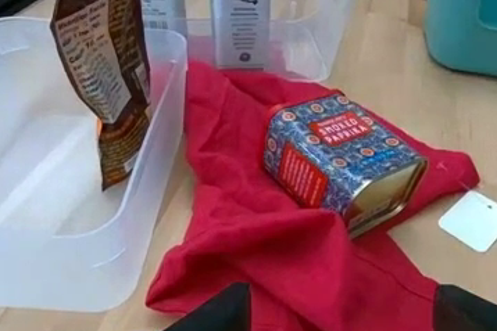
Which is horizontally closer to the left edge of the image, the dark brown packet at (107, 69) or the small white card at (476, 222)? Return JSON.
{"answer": "the dark brown packet"}

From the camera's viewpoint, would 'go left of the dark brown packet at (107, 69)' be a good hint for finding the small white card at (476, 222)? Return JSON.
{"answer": "no"}

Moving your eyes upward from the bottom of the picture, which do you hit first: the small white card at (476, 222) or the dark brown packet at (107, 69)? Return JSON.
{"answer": "the small white card"}

